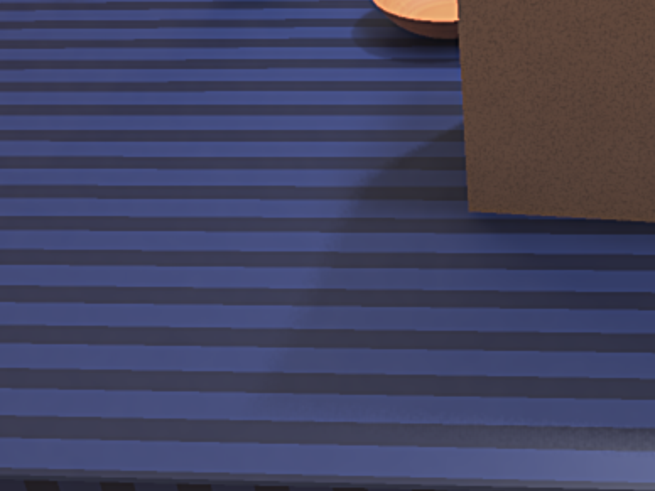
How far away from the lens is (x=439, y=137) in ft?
3.614

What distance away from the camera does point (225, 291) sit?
3.088 feet

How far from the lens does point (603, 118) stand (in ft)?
3.014

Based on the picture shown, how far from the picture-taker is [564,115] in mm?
926

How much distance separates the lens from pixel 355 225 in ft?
3.272

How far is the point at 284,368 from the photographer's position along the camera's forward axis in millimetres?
857
